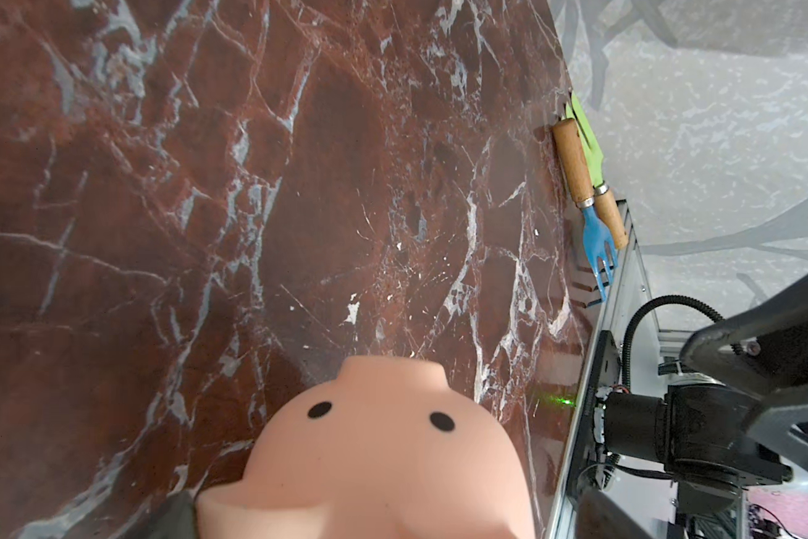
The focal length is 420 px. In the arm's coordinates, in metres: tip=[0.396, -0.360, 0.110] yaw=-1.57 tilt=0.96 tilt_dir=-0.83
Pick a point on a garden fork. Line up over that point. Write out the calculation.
Garden fork: at (587, 202)
Going straight down, the gripper lands at: (205, 441)
Offset right in the image ≈ 0.392 m
Offset up in the image ≈ 0.167 m
Image right, in the arm's axes = (cos(yaw), sin(yaw)) = (cos(-1.57), sin(-1.57)) = (0.001, -1.000)
Image up, in the arm's axes = (-sin(yaw), cos(yaw)) = (1.000, 0.001)
Move = offset right * image right + offset up * image up = 0.392 * (0.001, -1.000) + 0.167 * (1.000, 0.001) = (0.167, -0.392) m
New position = tip + move = (0.396, -0.360) + (0.167, -0.392) = (0.563, -0.752) m
Distance to move = sqrt(0.167^2 + (-0.392)^2) = 0.426 m
Lined up before the move (within 0.02 m)? 0.426 >= 0.02, so no
